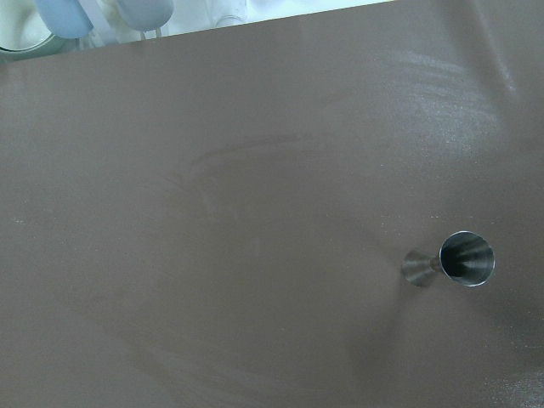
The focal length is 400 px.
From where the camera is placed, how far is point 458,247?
0.370 meters

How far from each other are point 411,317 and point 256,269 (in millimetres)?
181

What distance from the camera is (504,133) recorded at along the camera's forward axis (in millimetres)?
490

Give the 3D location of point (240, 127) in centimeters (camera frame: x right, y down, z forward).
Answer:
(-4.0, -9.8, 49.0)

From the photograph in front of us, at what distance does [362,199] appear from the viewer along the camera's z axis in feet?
1.541

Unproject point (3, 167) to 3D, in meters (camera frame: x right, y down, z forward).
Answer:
(-0.325, -0.046, 0.476)

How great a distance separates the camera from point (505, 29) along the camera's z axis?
1.722 ft

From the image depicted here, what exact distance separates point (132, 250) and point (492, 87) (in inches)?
19.28

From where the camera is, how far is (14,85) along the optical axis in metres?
0.502

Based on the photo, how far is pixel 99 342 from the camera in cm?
43.0

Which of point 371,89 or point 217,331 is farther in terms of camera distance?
point 371,89

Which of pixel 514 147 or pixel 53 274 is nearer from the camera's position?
pixel 53 274

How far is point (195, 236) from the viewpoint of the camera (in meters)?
0.458

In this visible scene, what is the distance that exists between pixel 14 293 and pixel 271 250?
0.293m

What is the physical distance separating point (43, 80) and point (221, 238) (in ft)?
1.015

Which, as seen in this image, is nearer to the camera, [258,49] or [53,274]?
[53,274]

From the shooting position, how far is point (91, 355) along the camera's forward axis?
0.427m

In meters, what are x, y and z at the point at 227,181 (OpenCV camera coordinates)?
(-0.054, -0.030, 0.474)

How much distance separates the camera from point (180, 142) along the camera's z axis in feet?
1.591

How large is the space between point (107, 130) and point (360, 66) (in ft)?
1.083

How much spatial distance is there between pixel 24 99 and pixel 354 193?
16.90 inches

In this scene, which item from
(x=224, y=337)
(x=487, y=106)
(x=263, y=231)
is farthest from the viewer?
(x=487, y=106)

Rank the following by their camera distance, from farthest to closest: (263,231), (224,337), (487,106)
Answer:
(487,106) > (263,231) > (224,337)
